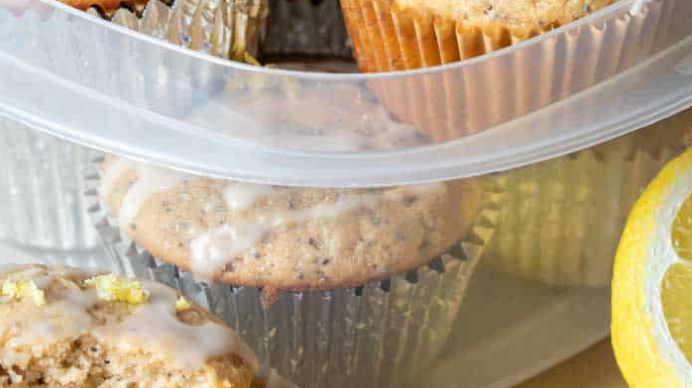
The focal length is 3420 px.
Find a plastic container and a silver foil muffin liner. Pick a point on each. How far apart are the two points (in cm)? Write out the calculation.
Plastic container: pixel (236, 113), depth ~ 58.3 cm
Silver foil muffin liner: pixel (333, 321), depth ~ 61.0 cm
Offset in the image plane ~ 4.2 cm
Depth offset = 61.0 - 58.3 = 2.7 cm
Total distance = sqrt(offset in the image plane**2 + depth offset**2) = sqrt(4.2**2 + 2.7**2) = 5.0 cm
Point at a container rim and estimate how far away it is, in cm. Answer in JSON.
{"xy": [452, 77], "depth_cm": 58.2}
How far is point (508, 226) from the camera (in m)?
0.623
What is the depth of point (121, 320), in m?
0.579
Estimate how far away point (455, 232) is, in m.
0.610
